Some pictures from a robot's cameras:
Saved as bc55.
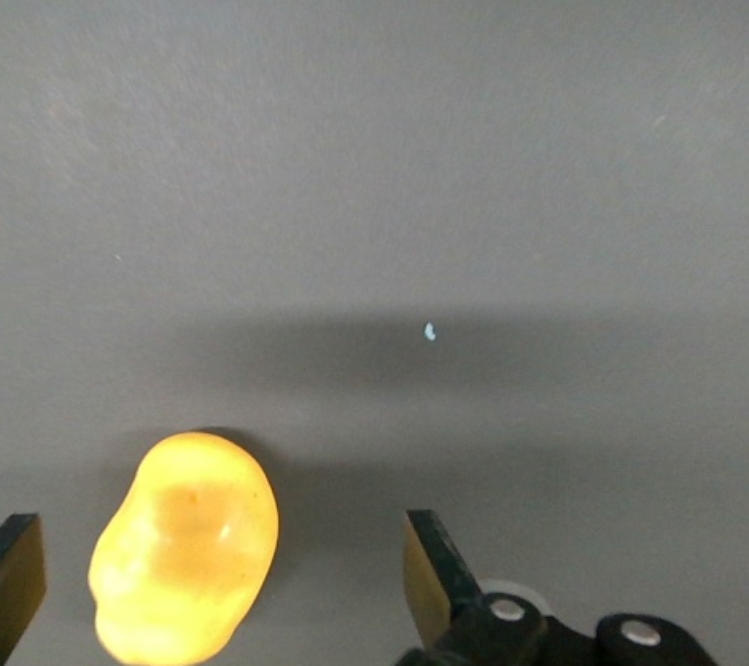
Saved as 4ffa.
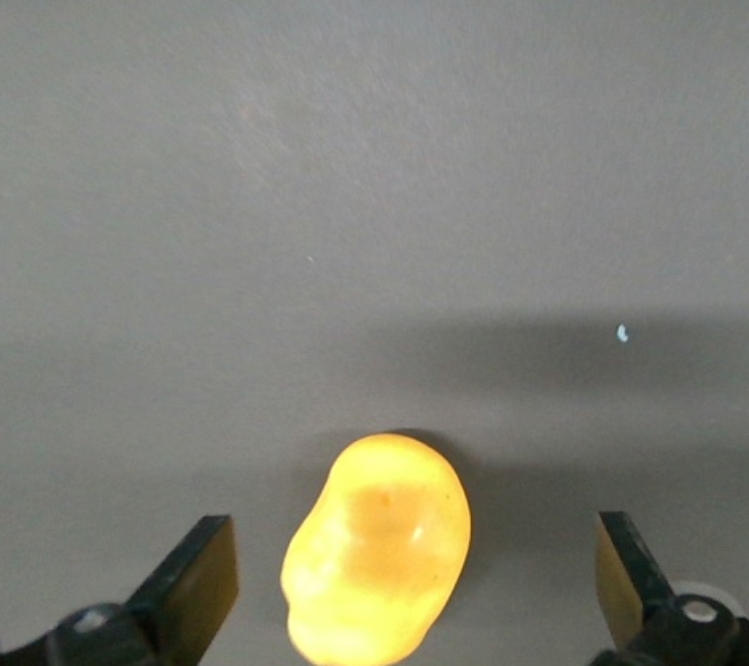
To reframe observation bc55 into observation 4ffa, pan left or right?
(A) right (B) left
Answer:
B
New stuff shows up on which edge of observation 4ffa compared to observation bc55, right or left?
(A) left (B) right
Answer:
A
